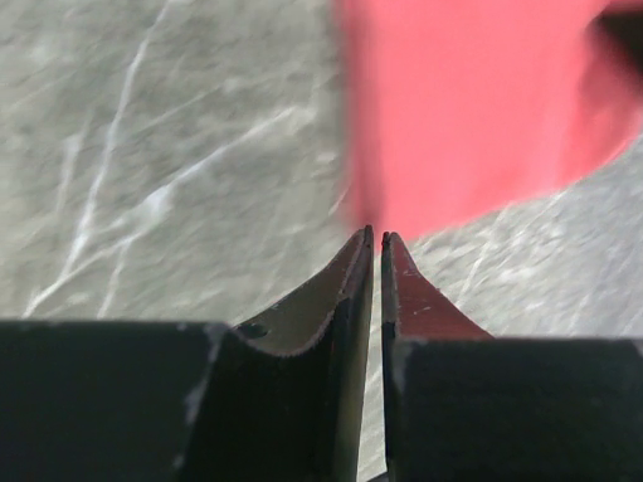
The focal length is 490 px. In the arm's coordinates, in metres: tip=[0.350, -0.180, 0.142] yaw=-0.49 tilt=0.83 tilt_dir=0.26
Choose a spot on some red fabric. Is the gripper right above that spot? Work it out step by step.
Red fabric: at (490, 97)
Going straight down, the gripper lands at: (224, 145)
Offset right in the image: about 0.173 m
Offset up in the image: about 0.009 m
Image right, in the arm's axes = (cos(yaw), sin(yaw)) = (cos(-0.49), sin(-0.49)) = (0.882, -0.471)
Image up, in the arm's axes = (-sin(yaw), cos(yaw)) = (0.471, 0.882)
Move = offset right * image right + offset up * image up = 0.173 * (0.882, -0.471) + 0.009 * (0.471, 0.882) = (0.157, -0.074) m
New position = tip + move = (0.350, -0.180) + (0.157, -0.074) = (0.507, -0.254) m
Distance to move = sqrt(0.157^2 + (-0.074)^2) = 0.174 m
Lined up (within 0.02 m)? 0.174 >= 0.02, so no
